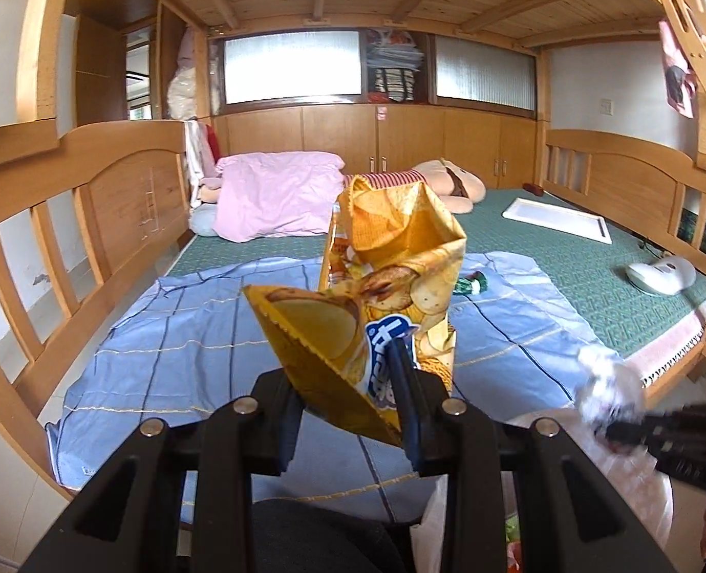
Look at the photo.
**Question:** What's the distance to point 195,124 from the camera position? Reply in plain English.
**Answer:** I'd say 109.1 centimeters.

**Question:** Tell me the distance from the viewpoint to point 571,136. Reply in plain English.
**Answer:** Around 131.6 centimeters.

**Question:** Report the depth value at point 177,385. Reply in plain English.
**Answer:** Somewhere near 44.9 centimeters.

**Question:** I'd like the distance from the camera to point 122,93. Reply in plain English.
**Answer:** It's roughly 190.2 centimeters from the lens.

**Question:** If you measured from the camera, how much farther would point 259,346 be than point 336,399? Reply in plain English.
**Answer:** By about 45.6 centimeters.

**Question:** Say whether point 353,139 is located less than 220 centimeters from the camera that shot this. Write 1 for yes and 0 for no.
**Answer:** 1

